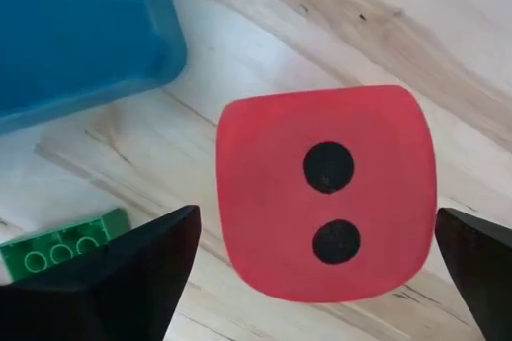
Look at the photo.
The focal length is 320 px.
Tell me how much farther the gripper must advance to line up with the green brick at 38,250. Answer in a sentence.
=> Along the tool axis, the green brick at 38,250 sits beyond the tool tip by 0.060 metres.
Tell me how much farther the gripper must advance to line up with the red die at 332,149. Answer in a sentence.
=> Along the tool axis, the red die at 332,149 sits beyond the tool tip by 0.011 metres.
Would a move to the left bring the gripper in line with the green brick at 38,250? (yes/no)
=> Yes
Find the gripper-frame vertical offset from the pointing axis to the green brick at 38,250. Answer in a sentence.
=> The up/down move of the end effector in its own frame that lines it up with the green brick at 38,250 is 0.056 metres down.
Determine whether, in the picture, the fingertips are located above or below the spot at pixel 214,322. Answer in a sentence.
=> The fingertips appear above the spot at pixel 214,322 in the picture.
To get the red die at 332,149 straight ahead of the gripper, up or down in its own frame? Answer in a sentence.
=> In the tool frame, pointing straight at the red die at 332,149 requires the gripper to move up.
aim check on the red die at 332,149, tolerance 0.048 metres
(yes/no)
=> Yes
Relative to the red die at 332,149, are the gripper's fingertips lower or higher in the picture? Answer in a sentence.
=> The gripper's fingertips are lower in the picture.
